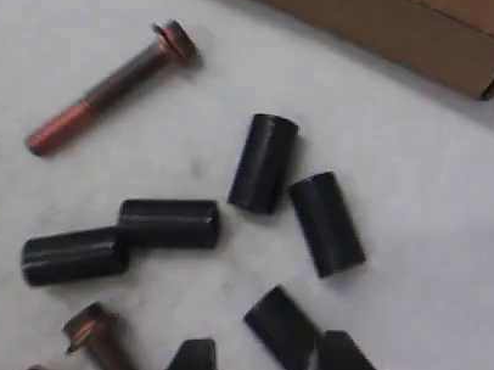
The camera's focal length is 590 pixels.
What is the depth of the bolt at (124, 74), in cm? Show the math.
True span: about 6.8 cm
Edges: (28, 136), (186, 35)
Span in the image = sqrt((186 - 28)^2 + (136 - 35)^2) = 188 px
Distance from the camera = focal length * true span / span in the image = 590 * 6.8 / 188 = 21.3 cm
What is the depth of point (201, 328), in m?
0.204
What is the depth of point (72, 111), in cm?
21.1
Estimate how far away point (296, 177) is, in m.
0.208
